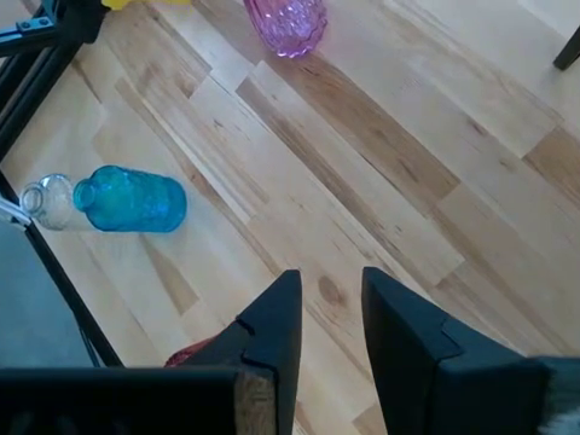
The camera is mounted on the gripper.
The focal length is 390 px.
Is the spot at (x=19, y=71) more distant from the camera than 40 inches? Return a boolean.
false
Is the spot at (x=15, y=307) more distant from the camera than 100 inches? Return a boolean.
false
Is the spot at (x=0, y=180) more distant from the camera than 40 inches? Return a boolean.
false
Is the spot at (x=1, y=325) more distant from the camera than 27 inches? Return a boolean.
true
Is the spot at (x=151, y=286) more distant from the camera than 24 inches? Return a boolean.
false
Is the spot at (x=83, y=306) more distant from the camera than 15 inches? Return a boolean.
true
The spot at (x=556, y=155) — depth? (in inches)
Depth: 12.1 inches.
